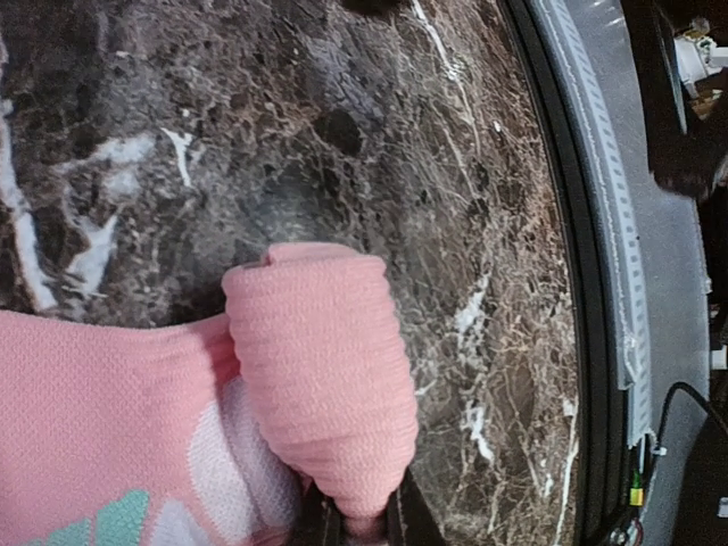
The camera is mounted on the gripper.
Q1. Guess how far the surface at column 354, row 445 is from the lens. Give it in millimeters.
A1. 73 millimeters from the camera.

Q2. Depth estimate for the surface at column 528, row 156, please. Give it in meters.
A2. It's about 0.177 meters away.

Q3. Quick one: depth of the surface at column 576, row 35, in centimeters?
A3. The surface at column 576, row 35 sits about 25.4 centimeters away.

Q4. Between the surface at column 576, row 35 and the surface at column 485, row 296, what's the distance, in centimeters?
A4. 27.6 centimeters or so.

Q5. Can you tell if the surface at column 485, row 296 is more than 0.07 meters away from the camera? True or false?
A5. true

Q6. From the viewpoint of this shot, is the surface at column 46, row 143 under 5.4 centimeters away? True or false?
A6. false

